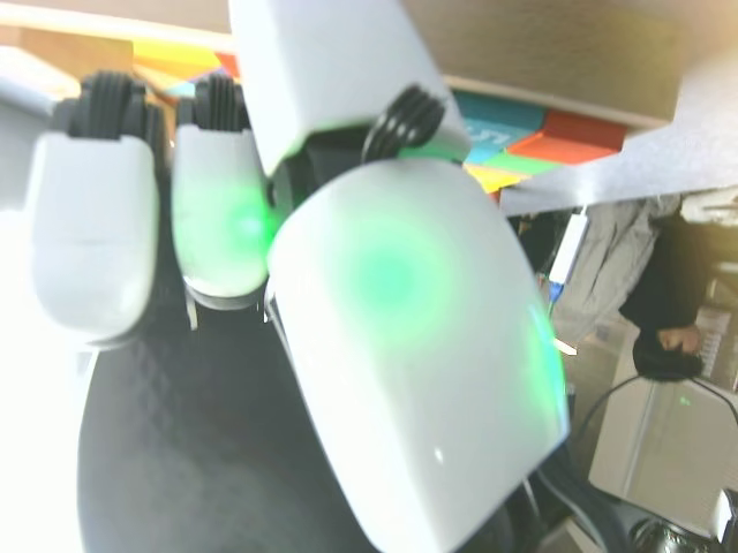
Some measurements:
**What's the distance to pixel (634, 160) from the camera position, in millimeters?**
roughly 244 mm

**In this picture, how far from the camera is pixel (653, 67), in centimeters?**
roughly 10.7 cm

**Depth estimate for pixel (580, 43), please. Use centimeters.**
roughly 10.3 cm

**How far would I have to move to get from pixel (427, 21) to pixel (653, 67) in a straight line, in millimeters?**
roughly 72 mm

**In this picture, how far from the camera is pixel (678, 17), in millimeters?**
roughly 103 mm

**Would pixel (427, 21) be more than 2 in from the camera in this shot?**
yes

